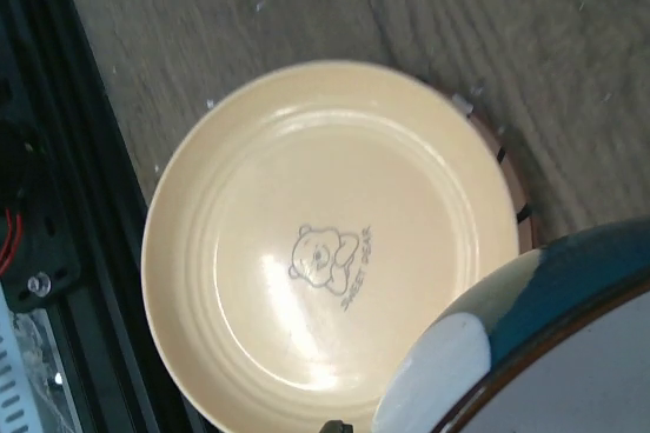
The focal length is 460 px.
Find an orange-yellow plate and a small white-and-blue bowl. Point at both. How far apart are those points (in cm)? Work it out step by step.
Orange-yellow plate: at (320, 259), depth ~ 25.1 cm
Small white-and-blue bowl: at (603, 412), depth ~ 11.5 cm
Offset across the image ~ 9.5 cm
Depth offset = 25.1 - 11.5 = 13.6 cm
Total distance = sqrt(offset across the image**2 + depth offset**2) = sqrt(9.5**2 + 13.6**2) = 16.6 cm
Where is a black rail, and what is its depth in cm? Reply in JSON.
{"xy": [124, 318], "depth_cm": 29.9}
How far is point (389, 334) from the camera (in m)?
0.237
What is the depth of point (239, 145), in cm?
25.5
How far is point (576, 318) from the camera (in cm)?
6.2
